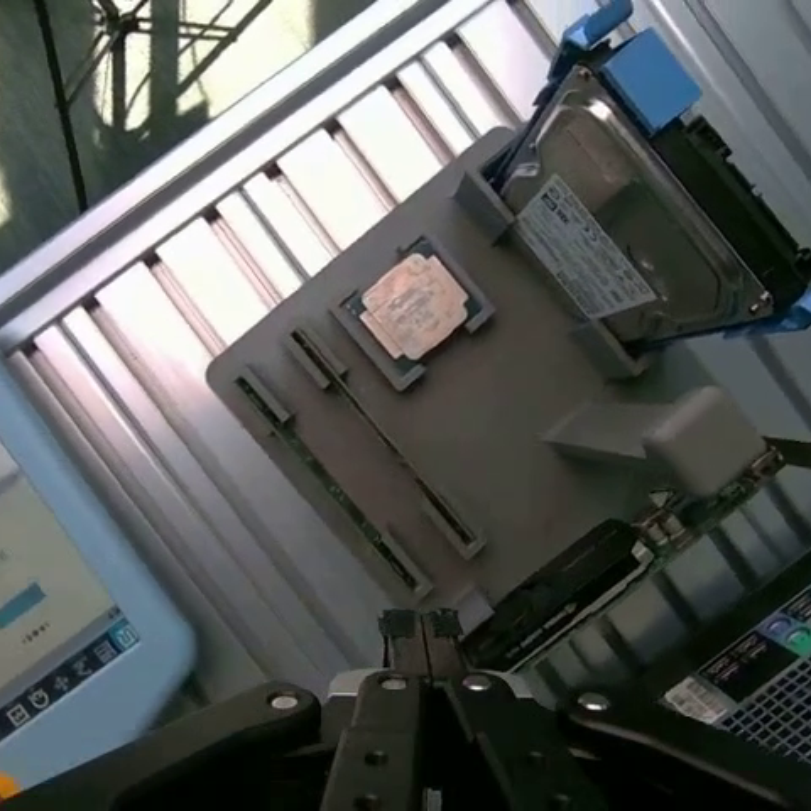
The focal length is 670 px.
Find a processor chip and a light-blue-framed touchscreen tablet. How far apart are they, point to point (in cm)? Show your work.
Processor chip: at (414, 308), depth ≈ 33.3 cm
Light-blue-framed touchscreen tablet: at (12, 642), depth ≈ 31.4 cm
Gap across the image ≈ 25.1 cm
Depth gap = 33.3 - 31.4 = 1.9 cm
Distance = √(gap across the image² + depth gap²) = √(25.1² + 1.9²) = 25.2 cm
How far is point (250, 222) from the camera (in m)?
0.35
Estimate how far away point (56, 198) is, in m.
1.13
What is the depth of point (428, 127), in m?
0.35
